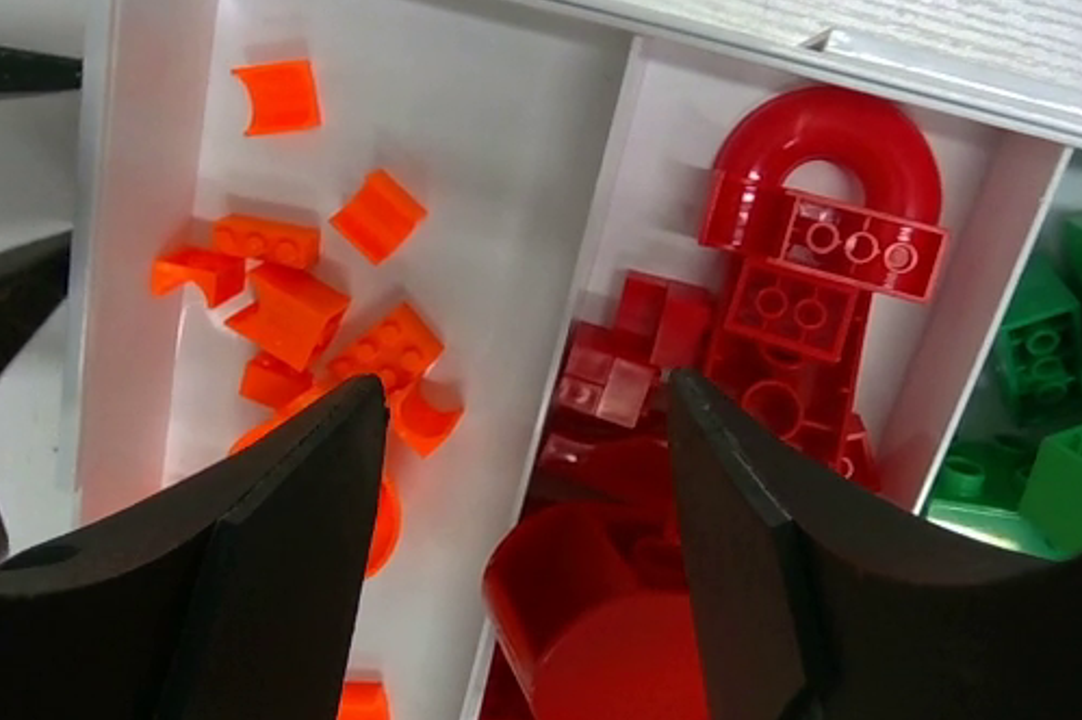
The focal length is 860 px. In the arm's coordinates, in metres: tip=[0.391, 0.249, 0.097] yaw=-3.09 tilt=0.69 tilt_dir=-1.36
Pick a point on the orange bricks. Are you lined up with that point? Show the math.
Orange bricks: at (300, 322)
Where the gripper would land, going straight down: (554, 334)
Gap right in the image ≈ -0.062 m
Gap up in the image ≈ 0.000 m
Image right, in the arm's axes = (cos(yaw), sin(yaw)) = (cos(-3.09), sin(-3.09)) = (-0.999, -0.052)
Image up, in the arm's axes = (-sin(yaw), cos(yaw)) = (0.052, -0.999)
Move = gap right × image right + gap up × image up = -0.062 × (-0.999, -0.052) + 0.000 × (0.052, -0.999) = (0.062, 0.003) m
Target = tip + move = (0.391, 0.249) + (0.062, 0.003) = (0.453, 0.252) m
Distance to move = √(0.062² + 0.003²) = 0.062 m
Lined up (within 0.02 m)? 0.062 ≥ 0.02, so no
